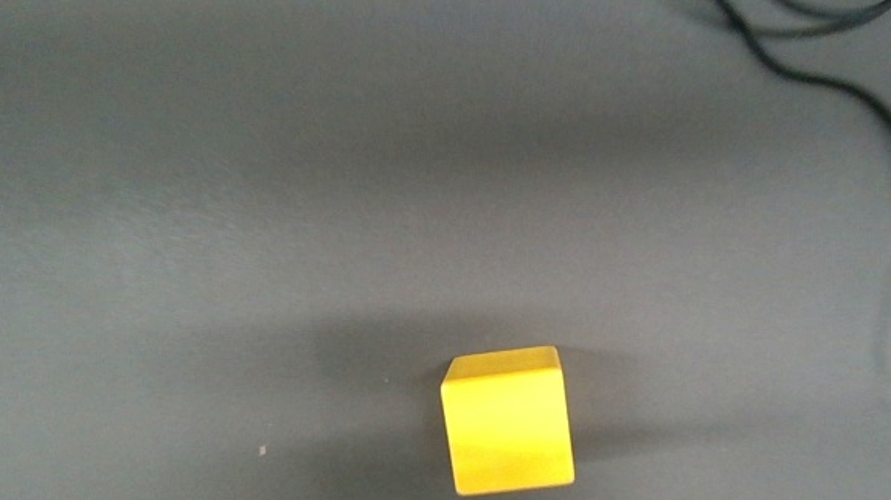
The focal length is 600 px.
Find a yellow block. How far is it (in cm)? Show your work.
Pixel: (502, 398)
Endpoints: (448, 428), (565, 414)
Apparent size = √((565 - 448)² + (428 - 414)²) = 118 px
Physical size ≈ 4.8 cm
Distance from the camera = focal length × physical size / apparent size = 600 × 4.8 / 118 = 24.4 cm
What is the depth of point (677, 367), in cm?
29.4
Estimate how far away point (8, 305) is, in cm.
30.1
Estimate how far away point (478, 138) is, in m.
0.281
